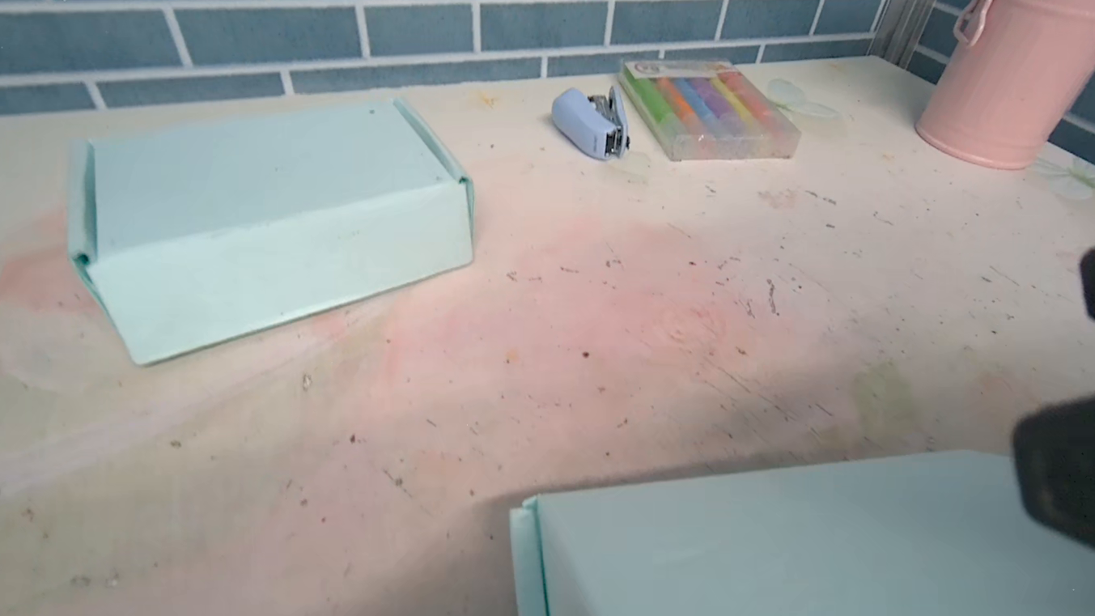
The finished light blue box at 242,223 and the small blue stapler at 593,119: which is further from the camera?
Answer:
The small blue stapler
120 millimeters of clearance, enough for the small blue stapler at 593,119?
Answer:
Yes
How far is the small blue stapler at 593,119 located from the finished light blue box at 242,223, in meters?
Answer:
0.232 meters
